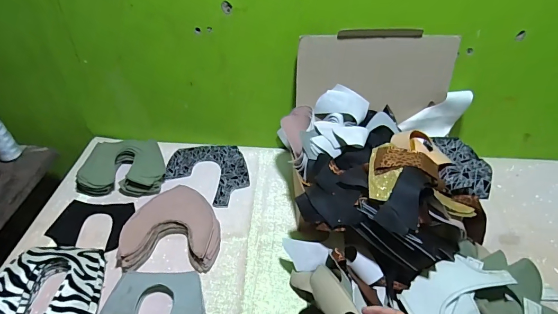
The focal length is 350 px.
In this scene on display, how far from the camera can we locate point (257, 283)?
24.04 inches

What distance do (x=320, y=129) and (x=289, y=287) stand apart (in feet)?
0.958

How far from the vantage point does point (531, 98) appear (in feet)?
2.462

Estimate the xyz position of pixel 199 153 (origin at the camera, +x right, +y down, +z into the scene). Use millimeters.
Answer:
(-189, -9, 837)

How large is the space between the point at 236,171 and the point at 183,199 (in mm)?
146

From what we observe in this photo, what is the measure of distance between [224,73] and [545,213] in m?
0.741

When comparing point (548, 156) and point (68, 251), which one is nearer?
point (68, 251)

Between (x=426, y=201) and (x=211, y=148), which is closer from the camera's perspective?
(x=426, y=201)

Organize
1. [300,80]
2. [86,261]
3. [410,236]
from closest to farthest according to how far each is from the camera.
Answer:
1. [410,236]
2. [86,261]
3. [300,80]

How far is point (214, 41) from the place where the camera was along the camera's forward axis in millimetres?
702

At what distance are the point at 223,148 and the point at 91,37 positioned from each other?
14.06 inches

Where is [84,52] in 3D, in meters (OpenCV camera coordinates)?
(-0.406, -0.218, 0.731)

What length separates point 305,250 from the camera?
603mm

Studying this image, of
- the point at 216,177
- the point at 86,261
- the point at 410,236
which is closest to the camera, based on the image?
the point at 410,236

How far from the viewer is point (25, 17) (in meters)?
0.689

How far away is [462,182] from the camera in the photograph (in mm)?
591

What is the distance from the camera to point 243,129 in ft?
2.774

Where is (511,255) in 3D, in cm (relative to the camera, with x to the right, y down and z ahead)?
(43.2, 18.3, 65.3)

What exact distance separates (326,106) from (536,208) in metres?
0.504

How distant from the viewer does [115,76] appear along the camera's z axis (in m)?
0.770

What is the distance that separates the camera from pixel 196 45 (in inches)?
27.95

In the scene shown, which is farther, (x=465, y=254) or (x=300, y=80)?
(x=300, y=80)

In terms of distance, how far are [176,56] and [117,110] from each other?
220 mm
